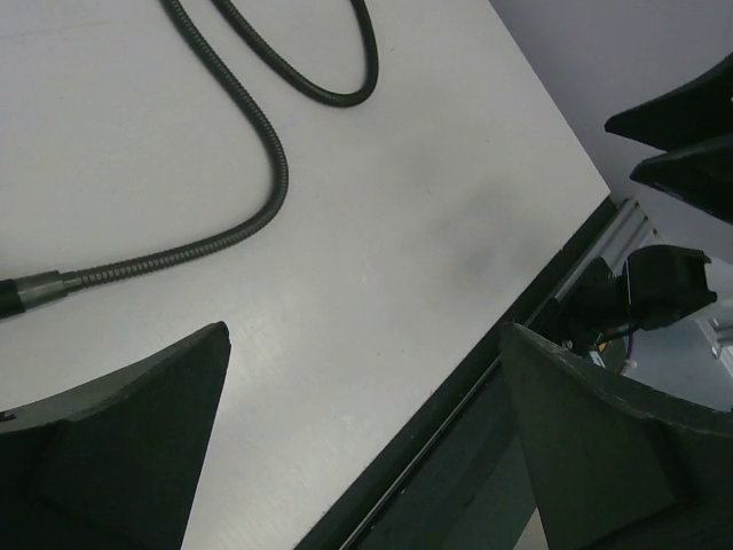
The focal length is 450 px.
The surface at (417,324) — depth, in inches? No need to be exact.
Roughly 18 inches.
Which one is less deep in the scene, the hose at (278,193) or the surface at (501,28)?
Pretty sure it's the hose at (278,193).
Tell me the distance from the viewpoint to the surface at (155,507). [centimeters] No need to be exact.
That's 10 centimeters.
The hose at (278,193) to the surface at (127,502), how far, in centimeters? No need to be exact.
Looks like 34 centimeters.
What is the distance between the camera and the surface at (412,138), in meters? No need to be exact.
0.53 meters from the camera.
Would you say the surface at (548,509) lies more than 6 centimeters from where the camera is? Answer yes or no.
yes
